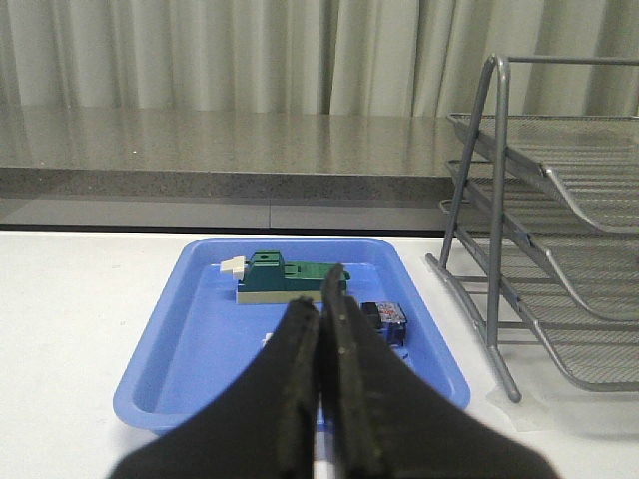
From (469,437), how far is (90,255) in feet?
2.16

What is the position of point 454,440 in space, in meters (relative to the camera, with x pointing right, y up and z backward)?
(0.017, -0.029, -0.063)

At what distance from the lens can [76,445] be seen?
0.35m

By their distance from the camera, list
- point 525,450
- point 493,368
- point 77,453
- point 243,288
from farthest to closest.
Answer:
point 243,288
point 493,368
point 77,453
point 525,450

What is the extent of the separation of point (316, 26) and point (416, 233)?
663mm

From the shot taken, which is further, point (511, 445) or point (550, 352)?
point (550, 352)

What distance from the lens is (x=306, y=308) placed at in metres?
0.11

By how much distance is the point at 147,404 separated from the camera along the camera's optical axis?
0.36 metres

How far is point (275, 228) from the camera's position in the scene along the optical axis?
0.74 meters

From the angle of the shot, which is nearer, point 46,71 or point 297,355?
point 297,355

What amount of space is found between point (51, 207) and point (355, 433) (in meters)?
0.75

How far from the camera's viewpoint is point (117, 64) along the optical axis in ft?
3.94

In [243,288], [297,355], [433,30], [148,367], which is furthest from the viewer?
[433,30]

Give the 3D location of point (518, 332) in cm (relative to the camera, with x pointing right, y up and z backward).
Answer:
(20.0, -11.7, -49.8)

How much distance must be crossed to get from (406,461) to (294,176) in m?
0.65

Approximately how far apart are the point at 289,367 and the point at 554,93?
1.44 m

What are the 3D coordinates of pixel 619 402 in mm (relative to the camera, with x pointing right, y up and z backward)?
(249, -154, -410)

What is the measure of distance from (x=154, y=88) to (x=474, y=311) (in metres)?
1.02

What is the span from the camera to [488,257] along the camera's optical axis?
1.473ft

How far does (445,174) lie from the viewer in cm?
72.8

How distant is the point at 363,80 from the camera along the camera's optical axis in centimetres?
122.5

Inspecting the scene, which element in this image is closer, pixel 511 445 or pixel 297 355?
pixel 511 445

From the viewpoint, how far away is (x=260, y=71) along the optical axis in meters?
1.20
